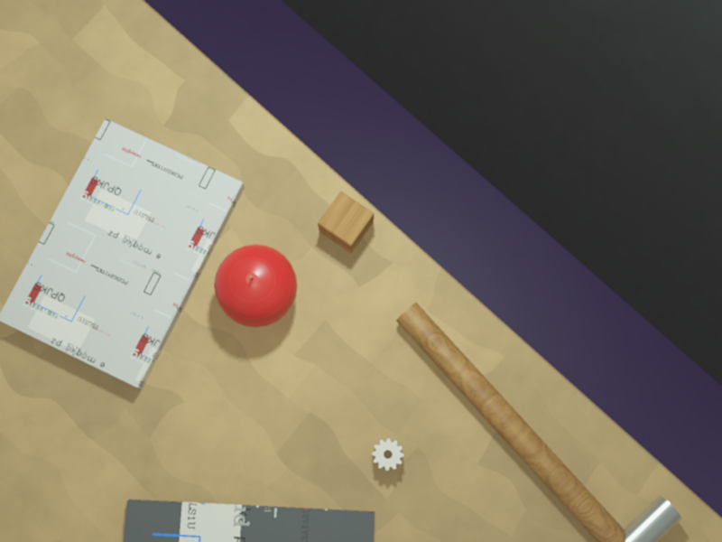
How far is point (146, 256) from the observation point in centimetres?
99.7

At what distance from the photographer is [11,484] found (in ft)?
3.21

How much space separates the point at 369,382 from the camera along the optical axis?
0.99 metres

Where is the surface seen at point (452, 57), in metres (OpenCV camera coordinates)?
(0.134, -0.313, 1.633)

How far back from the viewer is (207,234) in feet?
3.28

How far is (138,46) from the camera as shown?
1.05m

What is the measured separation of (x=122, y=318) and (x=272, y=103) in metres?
1.09

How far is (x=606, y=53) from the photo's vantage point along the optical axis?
126.3 cm

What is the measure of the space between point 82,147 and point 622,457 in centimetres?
56.5

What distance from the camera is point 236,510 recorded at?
96.5cm

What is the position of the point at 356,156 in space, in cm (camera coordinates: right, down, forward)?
(-0.9, -20.5, 200.2)

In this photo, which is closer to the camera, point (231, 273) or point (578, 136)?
point (231, 273)

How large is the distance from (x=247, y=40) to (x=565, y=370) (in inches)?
32.54

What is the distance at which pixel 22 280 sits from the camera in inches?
39.11

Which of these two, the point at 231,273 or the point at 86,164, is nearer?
the point at 231,273

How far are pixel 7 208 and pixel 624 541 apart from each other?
0.62 meters

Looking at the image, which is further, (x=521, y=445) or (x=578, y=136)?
(x=578, y=136)

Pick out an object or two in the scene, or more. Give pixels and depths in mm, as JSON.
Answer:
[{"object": "cube", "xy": [346, 222], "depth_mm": 985}, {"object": "book", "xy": [122, 253], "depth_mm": 998}]
